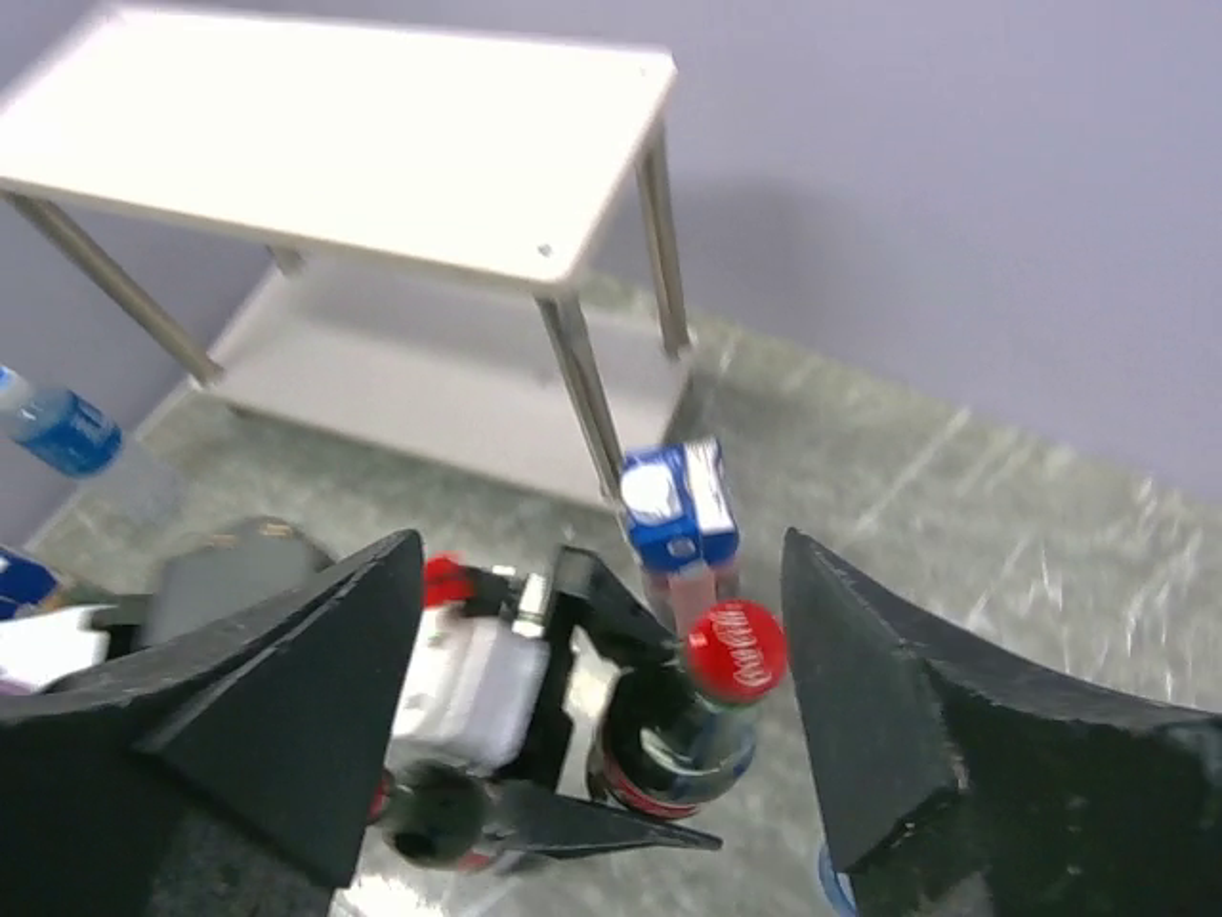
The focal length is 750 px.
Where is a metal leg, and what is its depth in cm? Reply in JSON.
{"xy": [138, 306], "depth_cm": 68.2}
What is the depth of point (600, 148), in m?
0.44
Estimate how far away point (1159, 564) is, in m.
0.62
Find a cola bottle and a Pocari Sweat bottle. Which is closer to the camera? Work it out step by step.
Cola bottle: at (676, 730), depth ≈ 26.9 cm
Pocari Sweat bottle: at (52, 425), depth ≈ 65.3 cm
Comparison: 26.9 < 65.3
Closer to the camera: cola bottle
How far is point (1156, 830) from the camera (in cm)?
4.7
